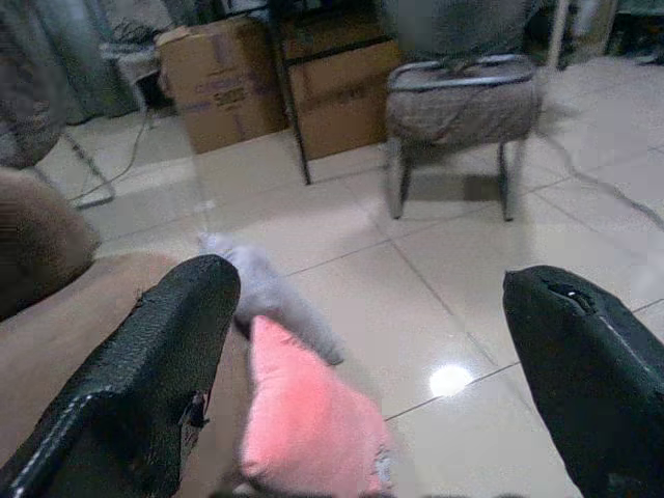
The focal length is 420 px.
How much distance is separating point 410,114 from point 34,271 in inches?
36.28

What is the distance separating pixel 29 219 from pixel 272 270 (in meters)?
0.429

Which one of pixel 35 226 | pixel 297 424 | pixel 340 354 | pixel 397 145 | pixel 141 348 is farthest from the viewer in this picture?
pixel 397 145

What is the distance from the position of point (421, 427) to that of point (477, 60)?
1056 mm

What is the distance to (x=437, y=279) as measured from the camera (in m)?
1.159

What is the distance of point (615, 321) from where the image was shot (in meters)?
0.070

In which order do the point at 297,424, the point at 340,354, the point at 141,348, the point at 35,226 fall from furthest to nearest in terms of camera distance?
1. the point at 340,354
2. the point at 35,226
3. the point at 297,424
4. the point at 141,348

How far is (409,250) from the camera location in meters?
1.269

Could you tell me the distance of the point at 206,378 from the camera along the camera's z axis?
0.085m

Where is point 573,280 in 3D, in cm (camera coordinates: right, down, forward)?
(4.7, 0.6, 8.3)

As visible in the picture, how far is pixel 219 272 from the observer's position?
0.321 ft

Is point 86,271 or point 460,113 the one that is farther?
point 460,113

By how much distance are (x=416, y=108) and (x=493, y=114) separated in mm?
196

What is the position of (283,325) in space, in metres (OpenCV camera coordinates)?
(-0.093, 0.136, 0.772)

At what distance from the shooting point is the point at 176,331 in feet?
0.227

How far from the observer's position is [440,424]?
0.859 metres

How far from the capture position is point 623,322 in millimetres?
70

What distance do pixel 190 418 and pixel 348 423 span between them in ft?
2.199

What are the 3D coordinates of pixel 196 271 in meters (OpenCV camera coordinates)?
(-0.030, 0.005, 0.093)

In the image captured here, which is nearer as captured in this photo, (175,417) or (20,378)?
(175,417)

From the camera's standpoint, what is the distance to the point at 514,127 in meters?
1.091

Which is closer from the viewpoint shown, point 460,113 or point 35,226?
point 35,226

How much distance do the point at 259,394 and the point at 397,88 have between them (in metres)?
0.917
